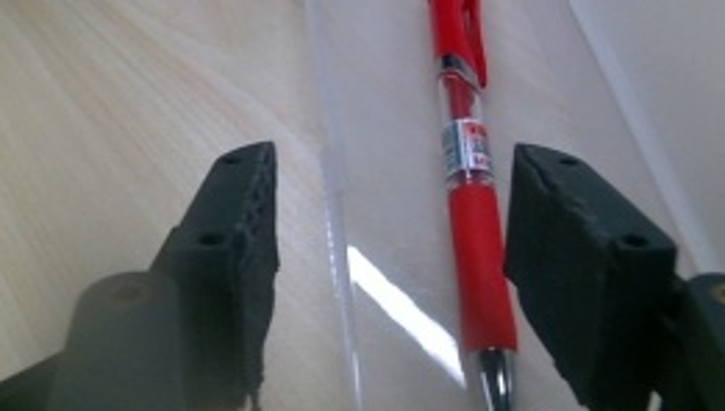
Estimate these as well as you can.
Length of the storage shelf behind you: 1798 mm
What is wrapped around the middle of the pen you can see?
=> A small printed label
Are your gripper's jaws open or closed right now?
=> Your jaws are open, with a gap between them.
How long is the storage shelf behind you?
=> 1798 mm
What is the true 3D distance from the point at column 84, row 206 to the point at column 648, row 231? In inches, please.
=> That's roughly 5.5 in.
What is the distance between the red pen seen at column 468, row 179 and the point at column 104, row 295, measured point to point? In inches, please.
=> approx 3.8 in
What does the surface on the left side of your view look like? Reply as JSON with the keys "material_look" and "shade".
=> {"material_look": "wood", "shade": "light"}
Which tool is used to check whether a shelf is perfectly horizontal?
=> A spirit level
